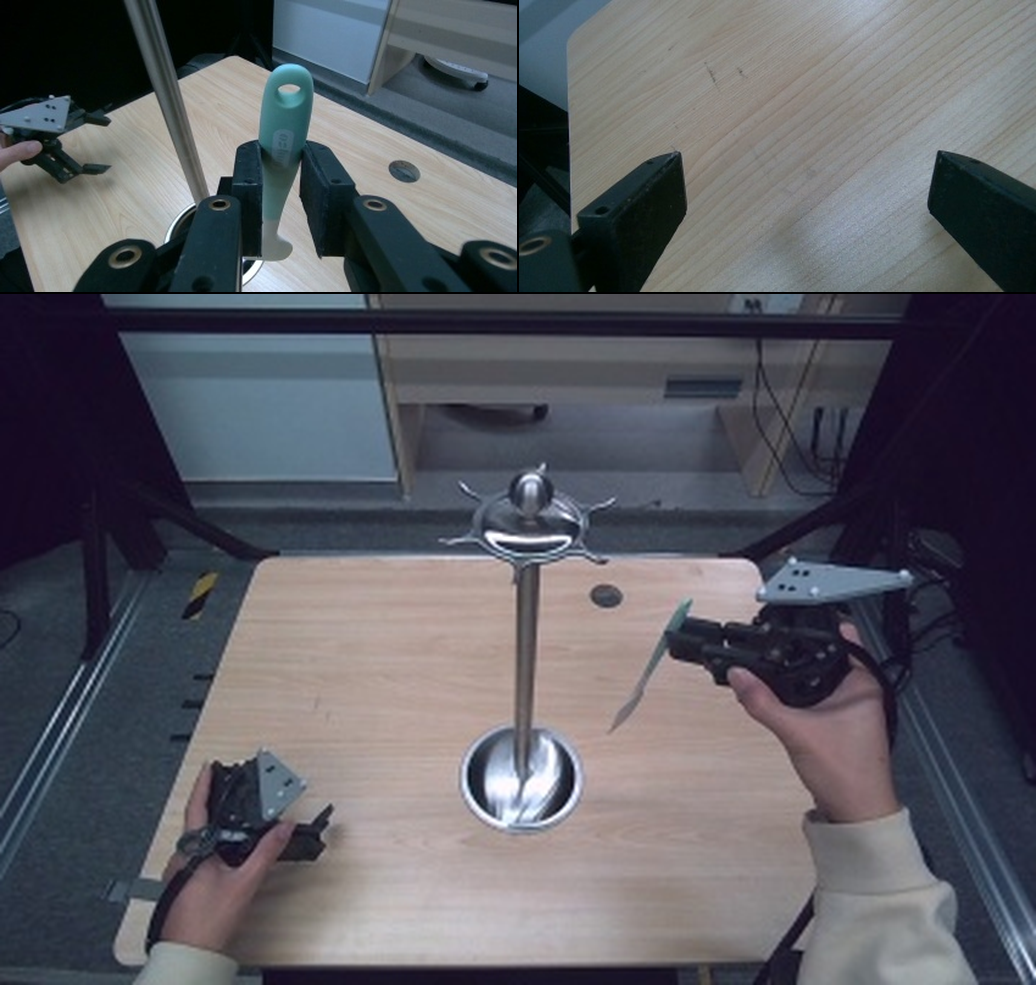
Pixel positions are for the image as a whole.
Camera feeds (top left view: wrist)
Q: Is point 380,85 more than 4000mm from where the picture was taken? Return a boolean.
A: false
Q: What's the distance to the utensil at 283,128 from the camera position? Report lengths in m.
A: Approximately 0.095m.
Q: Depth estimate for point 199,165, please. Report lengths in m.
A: The camera is 0.259m from point 199,165.
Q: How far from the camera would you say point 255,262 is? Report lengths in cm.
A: 35.1cm.
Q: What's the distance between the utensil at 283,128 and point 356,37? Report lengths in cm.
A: Roughly 160.5cm.
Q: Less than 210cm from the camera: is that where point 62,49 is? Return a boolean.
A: true
